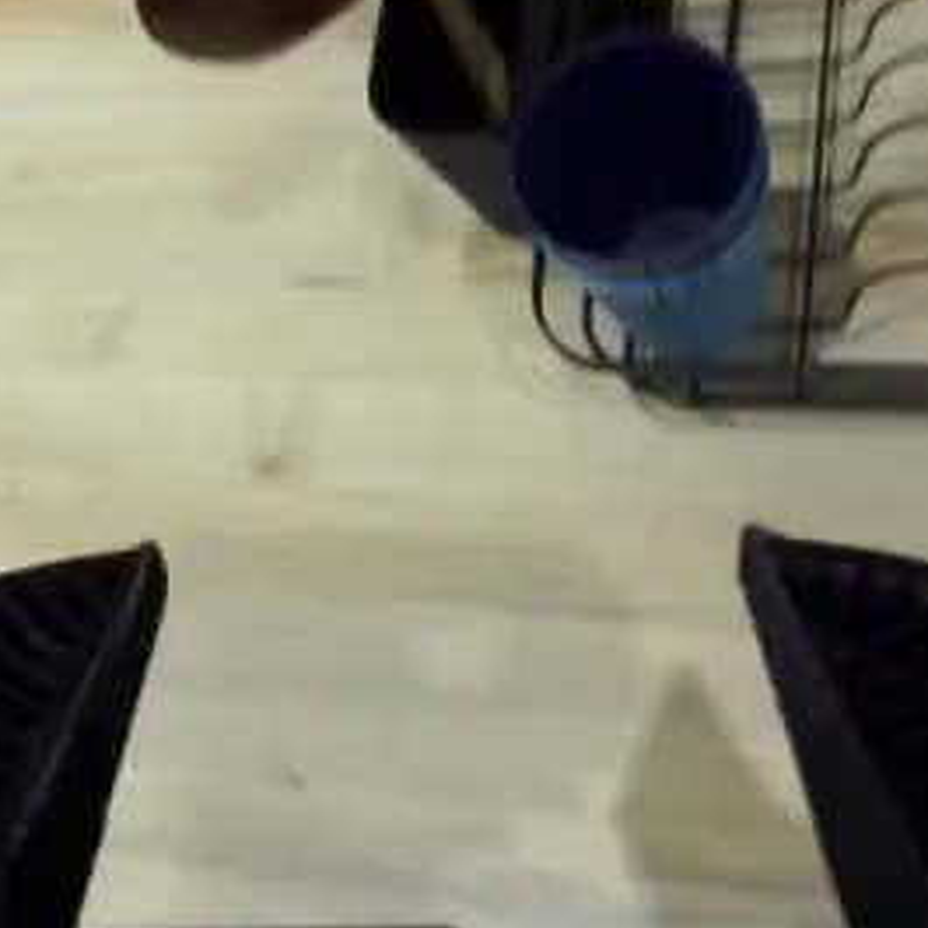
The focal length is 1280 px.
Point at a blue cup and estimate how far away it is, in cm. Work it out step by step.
Position in the image: (642, 141)
Opposite edges: (524, 200), (769, 191)
Size in pixels = sqrt((769 - 524)**2 + (200 - 191)**2) = 245 px
True size ~ 7.6 cm
Depth = focal length * true size / size in pixels = 1280 * 7.6 / 245 = 39.7 cm
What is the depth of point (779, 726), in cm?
45.7
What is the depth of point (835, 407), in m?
0.480
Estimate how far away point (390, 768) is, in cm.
49.6
